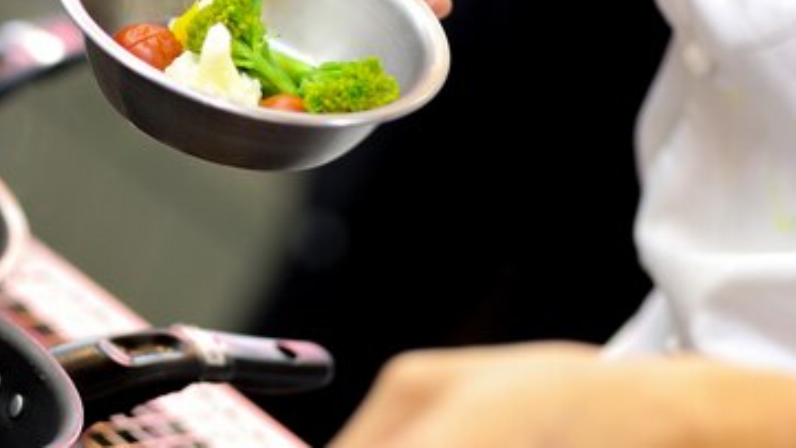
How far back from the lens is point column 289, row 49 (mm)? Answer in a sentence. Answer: Point column 289, row 49 is at a depth of 1197mm.
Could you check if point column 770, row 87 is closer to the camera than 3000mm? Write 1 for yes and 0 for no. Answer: 1
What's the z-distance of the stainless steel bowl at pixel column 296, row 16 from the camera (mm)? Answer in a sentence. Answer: The z-distance from the camera to the stainless steel bowl at pixel column 296, row 16 is 1207mm.
